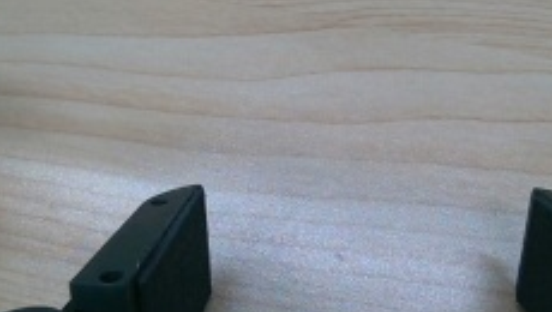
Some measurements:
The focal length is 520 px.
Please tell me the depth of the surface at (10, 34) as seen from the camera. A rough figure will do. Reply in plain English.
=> Looking through the camera, the surface at (10, 34) is about 15cm away.
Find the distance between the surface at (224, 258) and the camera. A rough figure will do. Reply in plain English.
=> The surface at (224, 258) lies at roughly 11cm from the camera.
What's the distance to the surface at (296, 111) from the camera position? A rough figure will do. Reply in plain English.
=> The distance between the camera and the surface at (296, 111) comes out to 13cm.
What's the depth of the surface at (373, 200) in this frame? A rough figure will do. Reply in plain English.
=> Measured from the camera, the surface at (373, 200) is 11cm away.
